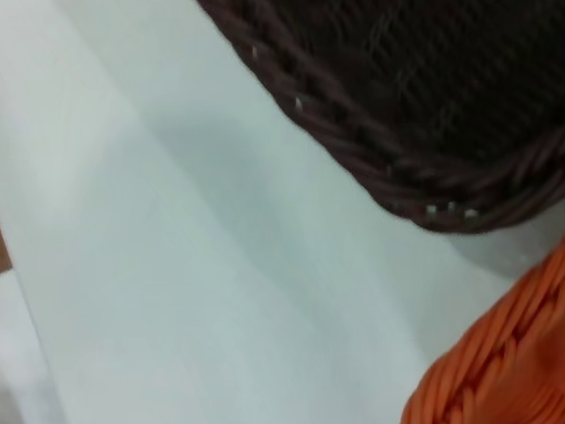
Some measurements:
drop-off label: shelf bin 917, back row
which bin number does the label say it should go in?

bin 917

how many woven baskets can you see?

two

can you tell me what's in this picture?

a blurry close-up of a dark brown woven basket and an orange one on a pale, whitish surface.

How far does the camera sit from point [383, 374]? A rough figure will do.

roughly 298 mm

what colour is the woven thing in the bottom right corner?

orange

